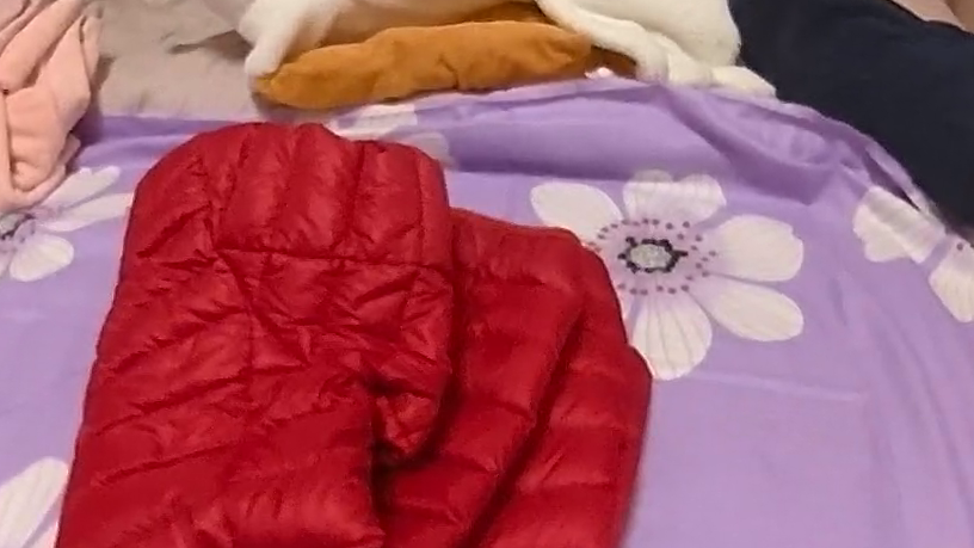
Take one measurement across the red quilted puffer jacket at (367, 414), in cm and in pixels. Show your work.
Physical size ≈ 26.1 cm
Edge pixels: (95, 360), (634, 468)
Size in the image = sqrt((634 - 95)^2 + (468 - 360)^2) = 550 px
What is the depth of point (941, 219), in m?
0.477
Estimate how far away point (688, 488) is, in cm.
36.9
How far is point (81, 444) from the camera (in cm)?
31.4
